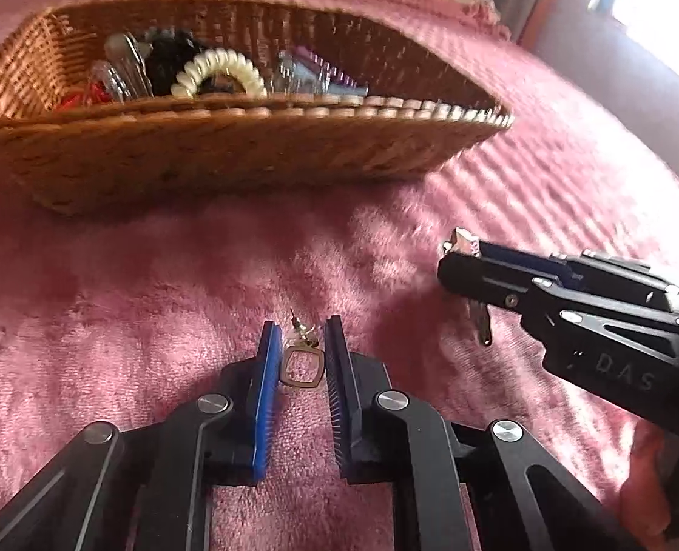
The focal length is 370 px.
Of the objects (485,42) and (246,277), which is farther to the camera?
(485,42)

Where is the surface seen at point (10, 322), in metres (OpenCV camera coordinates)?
(-0.117, 0.021, 0.096)

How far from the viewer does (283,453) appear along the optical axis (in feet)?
0.36

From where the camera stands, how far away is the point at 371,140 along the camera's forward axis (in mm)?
156

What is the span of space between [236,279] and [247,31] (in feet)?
0.67

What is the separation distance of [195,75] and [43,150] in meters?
0.07

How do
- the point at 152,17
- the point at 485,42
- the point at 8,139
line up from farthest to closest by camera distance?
the point at 485,42 > the point at 152,17 > the point at 8,139

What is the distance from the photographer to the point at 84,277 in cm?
11.8

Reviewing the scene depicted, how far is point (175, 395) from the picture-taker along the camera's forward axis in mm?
108

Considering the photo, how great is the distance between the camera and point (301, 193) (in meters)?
0.19

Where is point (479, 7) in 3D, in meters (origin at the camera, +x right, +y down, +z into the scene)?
(0.586, -1.031, 1.121)

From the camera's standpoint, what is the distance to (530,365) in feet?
0.54

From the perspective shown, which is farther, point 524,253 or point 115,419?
point 524,253

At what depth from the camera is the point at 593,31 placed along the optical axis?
130.3 centimetres

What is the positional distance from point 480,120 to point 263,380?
16.3cm

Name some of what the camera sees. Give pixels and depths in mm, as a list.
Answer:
- gold earring (303, 366): 131 mm

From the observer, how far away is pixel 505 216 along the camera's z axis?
0.777 feet

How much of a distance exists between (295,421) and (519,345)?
117mm
